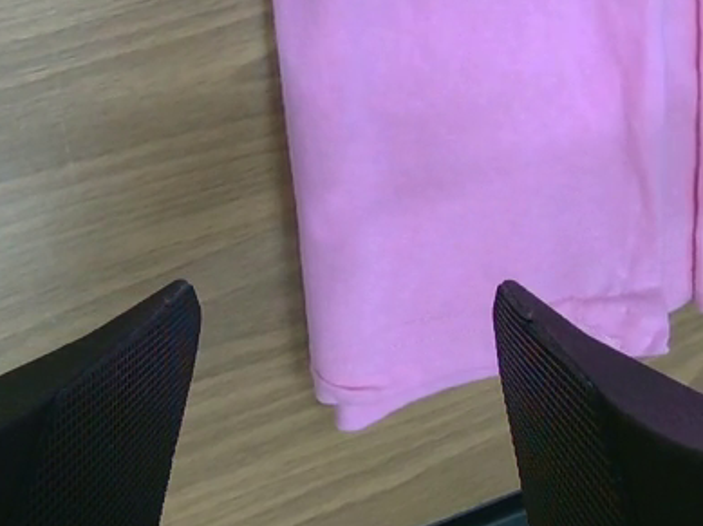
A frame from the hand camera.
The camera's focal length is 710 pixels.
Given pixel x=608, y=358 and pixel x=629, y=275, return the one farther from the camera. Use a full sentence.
Of pixel x=608, y=358 and pixel x=629, y=275, the one sitting further away is pixel x=629, y=275.
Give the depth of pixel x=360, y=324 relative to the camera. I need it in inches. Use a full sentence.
Seen from the camera, pixel x=360, y=324 lies at a depth of 8.7 inches.
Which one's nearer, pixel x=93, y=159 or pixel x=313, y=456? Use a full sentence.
Checking pixel x=93, y=159 against pixel x=313, y=456, the one with less depth is pixel x=93, y=159.
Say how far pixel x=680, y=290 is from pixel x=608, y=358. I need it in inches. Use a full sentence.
The real-world distance between pixel x=680, y=290 and pixel x=608, y=358 is approximately 7.0 inches.
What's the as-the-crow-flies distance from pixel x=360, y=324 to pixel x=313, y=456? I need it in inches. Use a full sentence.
The distance from pixel x=360, y=324 to pixel x=313, y=456 is 2.2 inches.
